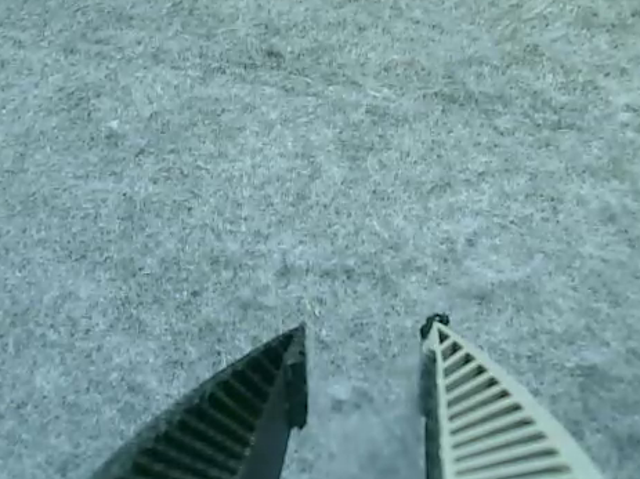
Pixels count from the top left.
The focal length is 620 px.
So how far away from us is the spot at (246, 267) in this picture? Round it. The z-distance from the camera to the spot at (246, 267) is 18 cm.
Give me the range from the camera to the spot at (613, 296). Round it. The depth of the spot at (613, 296) is 16 cm.
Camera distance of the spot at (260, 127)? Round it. In camera coordinates, the spot at (260, 127) has a depth of 20 cm.
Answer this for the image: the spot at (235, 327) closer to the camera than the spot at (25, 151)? Yes.
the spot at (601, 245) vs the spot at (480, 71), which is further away Between the spot at (601, 245) and the spot at (480, 71), the more distant from the lens is the spot at (480, 71).
